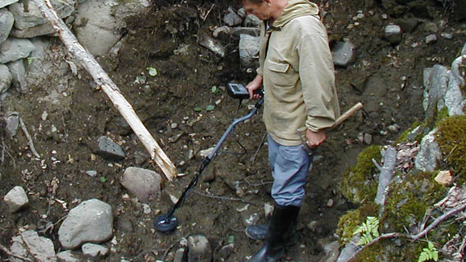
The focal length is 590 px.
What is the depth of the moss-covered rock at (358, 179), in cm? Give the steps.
Endpoints: (369, 146), (359, 205)
Real size ≈ 32.4 cm
Size in the image = √((369 - 359)² + (205 - 146)²) = 60 px
Depth = focal length × real size / size in the image = 590 × 32.4 / 60 = 318.6 cm
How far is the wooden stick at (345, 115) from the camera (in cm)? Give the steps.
Endpoints: (331, 127), (362, 103)
Real size ≈ 23.5 cm
Size in the image = √((362 - 331)² + (127 - 103)²) = 39 px
Depth = focal length × real size / size in the image = 590 × 23.5 / 39 = 355.5 cm
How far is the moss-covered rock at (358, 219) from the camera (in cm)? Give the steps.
Endpoints: (337, 235), (374, 204)
Real size ≈ 22.2 cm
Size in the image = √((374 - 337)² + (235 - 204)²) = 48 px
Depth = focal length × real size / size in the image = 590 × 22.2 / 48 = 272.9 cm
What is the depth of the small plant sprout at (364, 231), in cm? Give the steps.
Endpoints: (379, 219), (356, 243)
Real size ≈ 13.9 cm
Size in the image = √((379 - 356)² + (243 - 219)²) = 33 px
Depth = focal length × real size / size in the image = 590 × 13.9 / 33 = 248.5 cm
